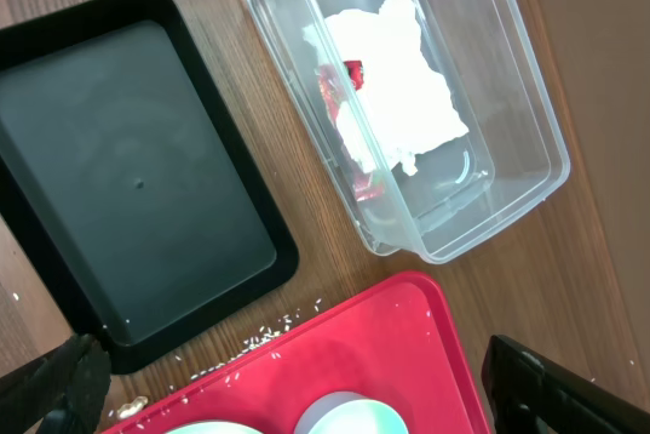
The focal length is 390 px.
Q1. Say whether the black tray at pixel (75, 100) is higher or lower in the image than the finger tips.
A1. higher

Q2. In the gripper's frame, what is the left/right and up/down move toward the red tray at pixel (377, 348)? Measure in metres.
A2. right by 0.087 / down by 0.240

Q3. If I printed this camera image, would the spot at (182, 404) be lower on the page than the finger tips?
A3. yes

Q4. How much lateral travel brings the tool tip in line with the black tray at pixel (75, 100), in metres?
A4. left by 0.185

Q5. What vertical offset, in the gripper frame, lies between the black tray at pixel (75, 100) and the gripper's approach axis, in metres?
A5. up by 0.016

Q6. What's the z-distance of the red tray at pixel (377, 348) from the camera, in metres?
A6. 0.421

